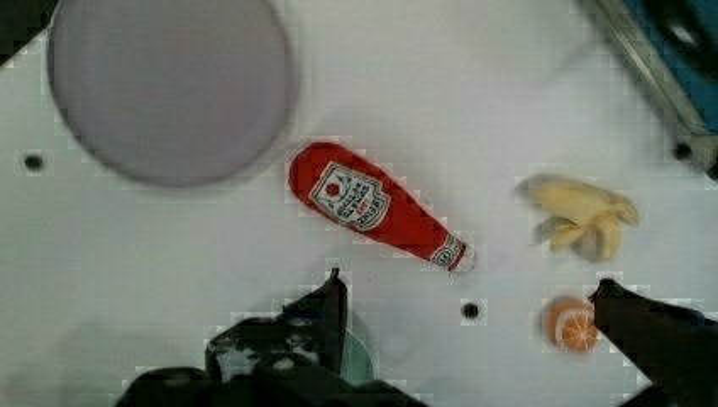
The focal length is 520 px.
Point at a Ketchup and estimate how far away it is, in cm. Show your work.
Pixel: (339, 183)
Endpoints: (370, 236), (400, 187)
Span in pixels = √((400 − 370)² + (236 − 187)²) = 57 px
Physical span ≈ 5.8 cm
Depth = focal length × physical span ÷ span in pixels = 520 × 5.8 ÷ 57 = 52.9 cm
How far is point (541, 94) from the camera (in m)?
0.567
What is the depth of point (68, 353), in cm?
52.9
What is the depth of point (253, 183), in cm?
54.8
